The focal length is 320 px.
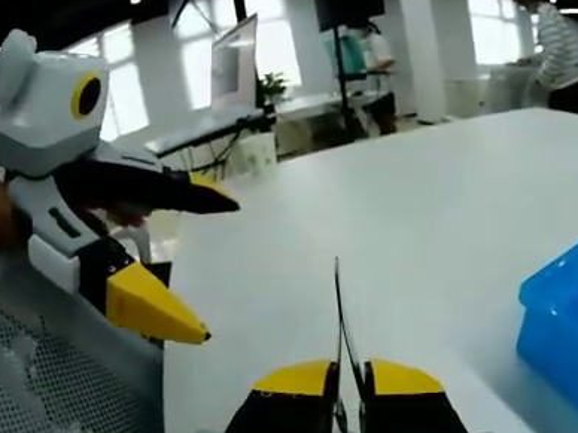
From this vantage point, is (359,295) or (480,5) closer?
(359,295)

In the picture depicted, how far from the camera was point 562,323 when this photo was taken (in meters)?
0.102

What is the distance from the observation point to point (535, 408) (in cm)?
10.7

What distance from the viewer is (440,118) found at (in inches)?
151.42

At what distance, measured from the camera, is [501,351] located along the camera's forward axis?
0.150 meters

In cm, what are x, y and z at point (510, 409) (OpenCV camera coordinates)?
(11.3, 10.8, 11.5)

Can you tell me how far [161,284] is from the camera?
12.6 cm

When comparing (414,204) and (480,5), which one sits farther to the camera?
(480,5)

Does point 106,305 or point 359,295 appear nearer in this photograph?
point 106,305

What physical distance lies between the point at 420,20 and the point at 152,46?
3.711m

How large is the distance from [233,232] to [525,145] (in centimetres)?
55.4

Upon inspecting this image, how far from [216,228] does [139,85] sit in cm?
435.4

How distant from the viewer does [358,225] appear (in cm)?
35.1

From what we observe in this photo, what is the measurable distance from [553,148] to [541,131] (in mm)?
150

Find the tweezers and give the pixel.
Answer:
(344, 341)

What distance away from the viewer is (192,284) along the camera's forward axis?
318 millimetres

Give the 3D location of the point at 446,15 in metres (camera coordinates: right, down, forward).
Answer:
(1.957, -2.700, 3.161)

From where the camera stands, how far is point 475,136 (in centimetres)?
58.4
